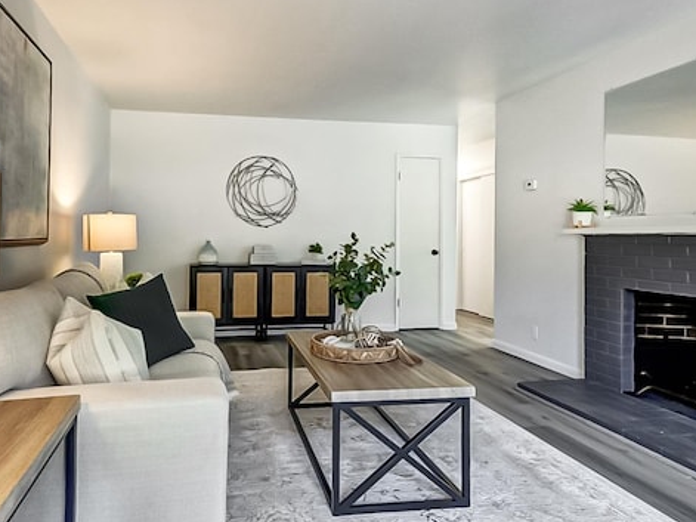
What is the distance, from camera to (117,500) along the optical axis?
1647mm

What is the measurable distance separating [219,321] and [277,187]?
159cm

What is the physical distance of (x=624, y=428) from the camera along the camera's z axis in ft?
9.81

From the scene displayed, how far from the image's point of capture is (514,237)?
5098 millimetres

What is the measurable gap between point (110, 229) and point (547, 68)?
11.2 feet

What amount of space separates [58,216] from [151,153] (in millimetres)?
2368

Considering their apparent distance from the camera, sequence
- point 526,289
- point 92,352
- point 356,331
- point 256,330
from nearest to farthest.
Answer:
point 92,352
point 356,331
point 526,289
point 256,330

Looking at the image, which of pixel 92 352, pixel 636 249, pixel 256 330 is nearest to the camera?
pixel 92 352

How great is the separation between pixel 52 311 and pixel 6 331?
48cm

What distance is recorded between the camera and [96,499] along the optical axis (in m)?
1.64

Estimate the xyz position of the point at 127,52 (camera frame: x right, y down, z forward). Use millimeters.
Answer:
(-1537, -1457, 4026)

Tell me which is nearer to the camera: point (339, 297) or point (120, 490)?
point (120, 490)

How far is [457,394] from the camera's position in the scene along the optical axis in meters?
2.19

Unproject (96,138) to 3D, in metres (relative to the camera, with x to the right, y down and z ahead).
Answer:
(-2.23, -1.09, 5.15)

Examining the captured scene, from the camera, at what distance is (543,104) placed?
184 inches

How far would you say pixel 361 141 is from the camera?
6.45 m

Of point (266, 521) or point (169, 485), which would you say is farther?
point (266, 521)

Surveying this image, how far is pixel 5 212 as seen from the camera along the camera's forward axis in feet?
8.67

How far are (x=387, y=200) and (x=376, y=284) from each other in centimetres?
389

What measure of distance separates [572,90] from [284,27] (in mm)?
2247

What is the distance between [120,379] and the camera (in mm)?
1955

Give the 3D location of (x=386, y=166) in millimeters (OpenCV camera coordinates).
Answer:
(440, -1079, 6520)

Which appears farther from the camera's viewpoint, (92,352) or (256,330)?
(256,330)
